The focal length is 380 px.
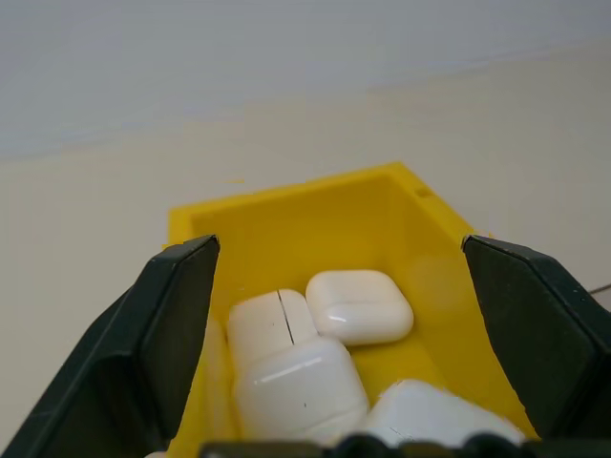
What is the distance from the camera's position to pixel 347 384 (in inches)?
6.66

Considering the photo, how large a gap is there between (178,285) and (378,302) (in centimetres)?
14.6

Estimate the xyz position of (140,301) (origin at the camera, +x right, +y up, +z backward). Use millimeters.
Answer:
(-29, -12, -65)

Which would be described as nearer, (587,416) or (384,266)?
(587,416)

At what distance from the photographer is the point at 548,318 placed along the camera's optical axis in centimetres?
6.8

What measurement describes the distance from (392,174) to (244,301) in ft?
0.35

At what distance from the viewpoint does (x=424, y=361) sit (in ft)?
0.64

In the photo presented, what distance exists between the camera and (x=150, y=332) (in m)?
0.06

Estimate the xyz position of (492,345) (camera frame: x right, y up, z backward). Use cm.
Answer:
(4.3, -2.7, -8.7)

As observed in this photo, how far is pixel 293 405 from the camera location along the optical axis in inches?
6.32

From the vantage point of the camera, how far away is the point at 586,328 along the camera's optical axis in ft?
0.20

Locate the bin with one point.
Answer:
(287,215)

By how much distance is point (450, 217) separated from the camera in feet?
0.55

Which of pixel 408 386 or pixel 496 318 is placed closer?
pixel 496 318

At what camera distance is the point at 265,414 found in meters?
0.16

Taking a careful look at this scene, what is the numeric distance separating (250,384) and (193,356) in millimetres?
100

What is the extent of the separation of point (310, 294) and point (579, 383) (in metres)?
0.15

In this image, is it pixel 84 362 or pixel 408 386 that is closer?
pixel 84 362
